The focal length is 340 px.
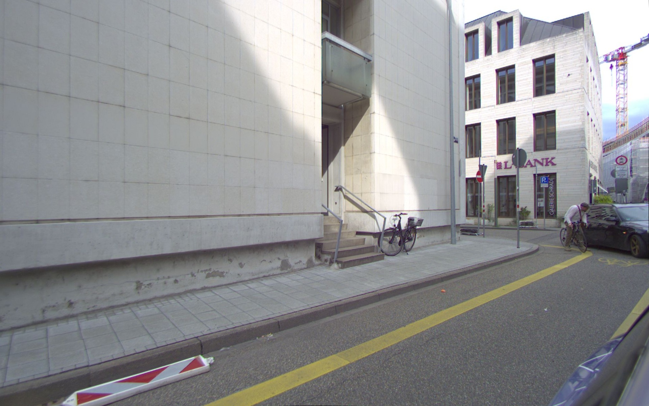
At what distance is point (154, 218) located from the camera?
493 cm

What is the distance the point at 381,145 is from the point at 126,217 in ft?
20.7

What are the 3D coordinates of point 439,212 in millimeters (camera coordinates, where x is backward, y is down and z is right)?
(-11221, 428, 3986)

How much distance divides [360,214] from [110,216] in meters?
6.05

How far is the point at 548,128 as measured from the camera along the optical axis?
2292 centimetres

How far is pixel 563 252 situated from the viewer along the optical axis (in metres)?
10.2

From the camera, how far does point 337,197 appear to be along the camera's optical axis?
967 cm

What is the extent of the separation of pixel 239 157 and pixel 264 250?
178 cm

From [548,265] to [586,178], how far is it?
17541mm

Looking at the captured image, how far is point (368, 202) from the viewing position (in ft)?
29.3

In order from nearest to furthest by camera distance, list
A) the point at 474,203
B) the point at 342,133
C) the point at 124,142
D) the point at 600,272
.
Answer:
the point at 124,142
the point at 600,272
the point at 342,133
the point at 474,203

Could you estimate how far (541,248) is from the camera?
11.3 meters

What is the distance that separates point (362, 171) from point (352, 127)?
1256 millimetres

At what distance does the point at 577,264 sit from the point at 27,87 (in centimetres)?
1095

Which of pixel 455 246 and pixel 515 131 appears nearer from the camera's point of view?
pixel 455 246

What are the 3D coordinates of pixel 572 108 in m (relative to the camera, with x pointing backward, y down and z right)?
(-21.75, -5.66, 16.36)

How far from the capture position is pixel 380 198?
352 inches

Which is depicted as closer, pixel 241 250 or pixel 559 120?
pixel 241 250

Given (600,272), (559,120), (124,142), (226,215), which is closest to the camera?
(124,142)

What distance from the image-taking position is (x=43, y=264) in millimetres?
3989

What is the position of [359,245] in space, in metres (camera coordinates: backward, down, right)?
(-8.13, 1.08, 0.95)

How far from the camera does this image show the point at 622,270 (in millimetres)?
7331

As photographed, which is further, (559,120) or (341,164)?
(559,120)
